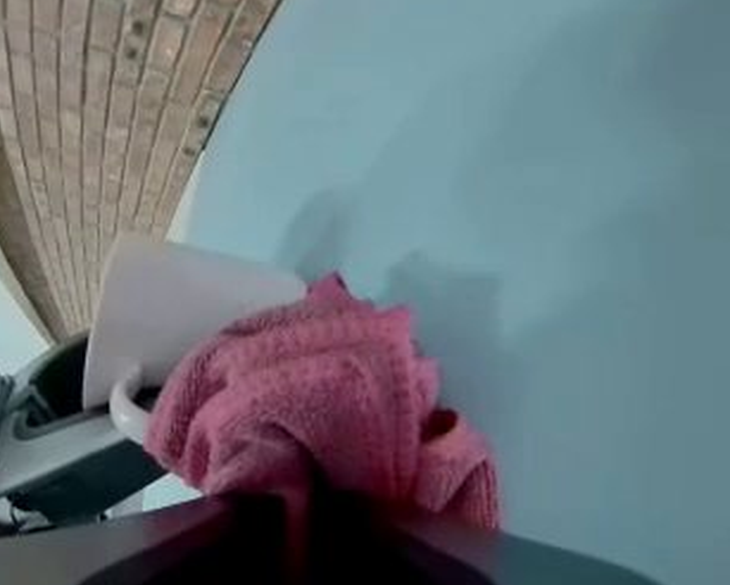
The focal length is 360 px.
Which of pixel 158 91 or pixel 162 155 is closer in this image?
pixel 158 91

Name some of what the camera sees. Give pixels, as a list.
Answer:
- bunched pink cloth [331, 403]
- mug [165, 310]

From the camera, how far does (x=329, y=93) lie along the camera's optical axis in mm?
217

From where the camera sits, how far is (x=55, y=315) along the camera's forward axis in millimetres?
2022

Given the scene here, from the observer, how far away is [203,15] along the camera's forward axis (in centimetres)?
47.0

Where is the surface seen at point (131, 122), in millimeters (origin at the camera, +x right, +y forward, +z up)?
(-498, 654, 388)

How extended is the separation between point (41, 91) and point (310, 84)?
0.736 m

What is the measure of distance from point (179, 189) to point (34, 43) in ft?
1.649

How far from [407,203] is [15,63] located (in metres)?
0.871

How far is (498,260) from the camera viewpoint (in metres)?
0.094

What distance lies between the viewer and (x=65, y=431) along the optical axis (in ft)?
0.321

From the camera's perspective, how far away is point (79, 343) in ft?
0.493

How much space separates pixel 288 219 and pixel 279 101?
171 mm

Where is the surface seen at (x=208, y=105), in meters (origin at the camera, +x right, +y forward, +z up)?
(-0.306, 0.645, 0.387)

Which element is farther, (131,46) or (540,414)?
(131,46)

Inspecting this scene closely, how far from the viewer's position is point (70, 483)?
99 millimetres

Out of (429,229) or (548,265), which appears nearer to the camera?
(548,265)

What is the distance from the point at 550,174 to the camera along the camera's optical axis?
0.087 metres
